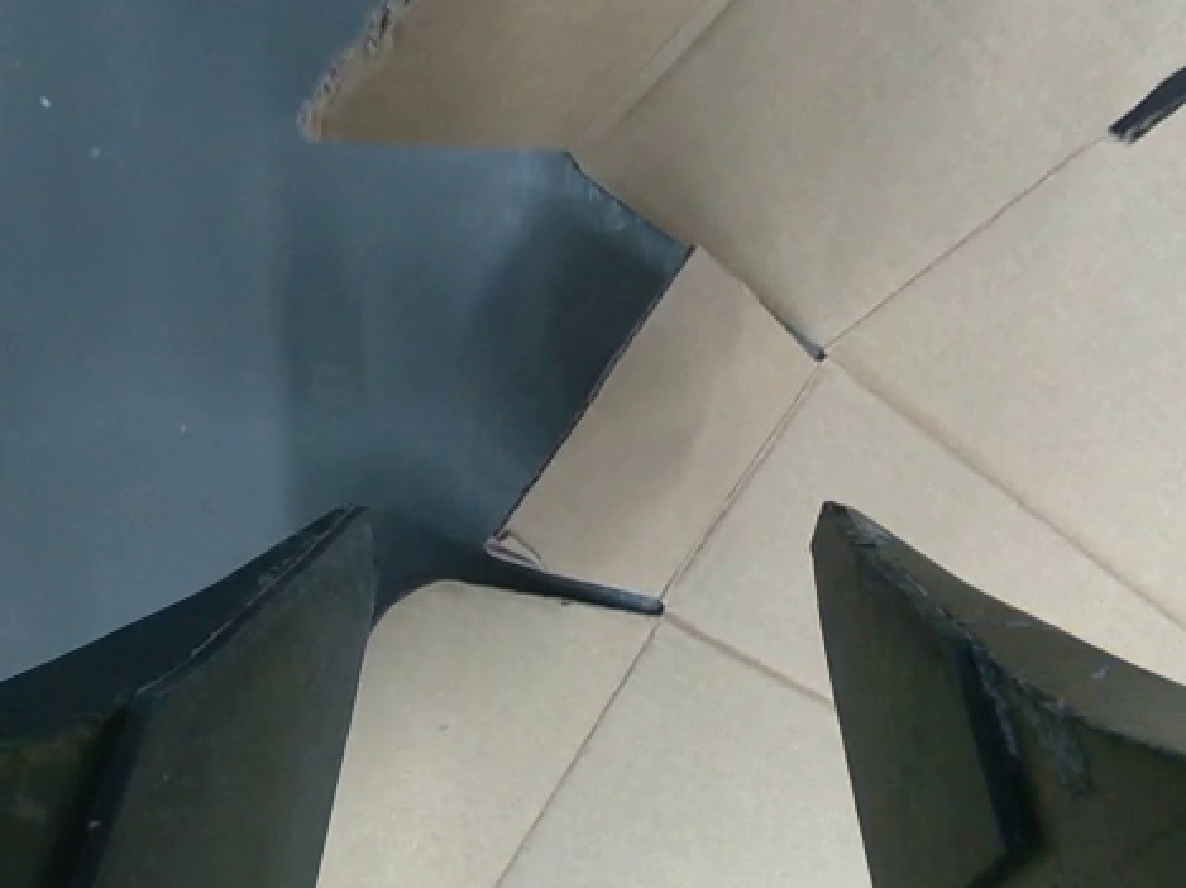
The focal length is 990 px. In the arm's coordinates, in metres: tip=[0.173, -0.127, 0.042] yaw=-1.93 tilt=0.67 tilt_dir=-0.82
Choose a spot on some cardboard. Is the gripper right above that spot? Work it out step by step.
Cardboard: pixel (843, 34)
Spot straight below the gripper: (549, 483)
Error right in the image ≈ 0.048 m
Error up in the image ≈ 0.074 m
Image right, in the arm's axes = (cos(yaw), sin(yaw)) = (cos(-1.93), sin(-1.93)) = (-0.352, -0.936)
Image up, in the arm's axes = (-sin(yaw), cos(yaw)) = (0.936, -0.352)
Move = error right * image right + error up * image up = 0.048 * (-0.352, -0.936) + 0.074 * (0.936, -0.352) = (0.052, -0.071) m
Target = tip + move = (0.173, -0.127) + (0.052, -0.071) = (0.225, -0.198) m
Length of the move = sqrt(0.052^2 + (-0.071)^2) = 0.088 m
Lined up (within 0.02 m)? 0.088 >= 0.02, so no
